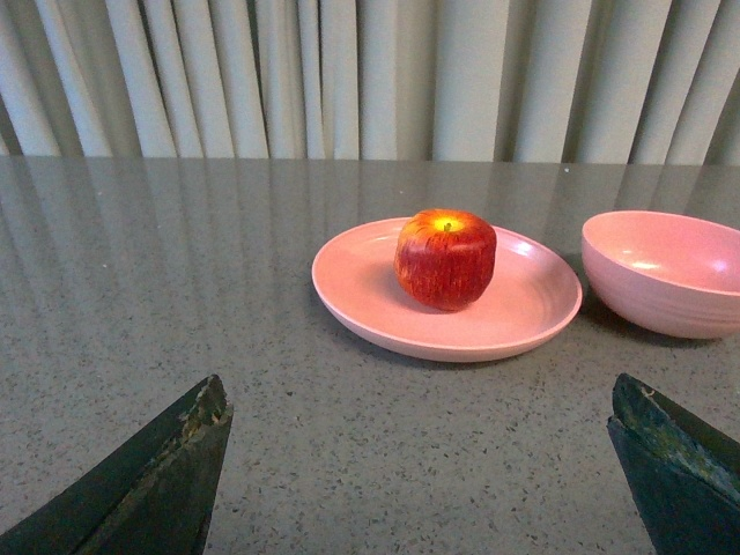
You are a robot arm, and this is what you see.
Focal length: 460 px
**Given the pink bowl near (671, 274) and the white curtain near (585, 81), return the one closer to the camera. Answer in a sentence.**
Measured from the camera, the closer of the pink bowl near (671, 274) and the white curtain near (585, 81) is the pink bowl.

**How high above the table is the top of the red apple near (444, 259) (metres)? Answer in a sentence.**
Measured up from the table, the highest point of the red apple near (444, 259) is at 0.069 m.

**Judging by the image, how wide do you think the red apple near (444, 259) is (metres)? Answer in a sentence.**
The red apple near (444, 259) measures 0.067 m across.

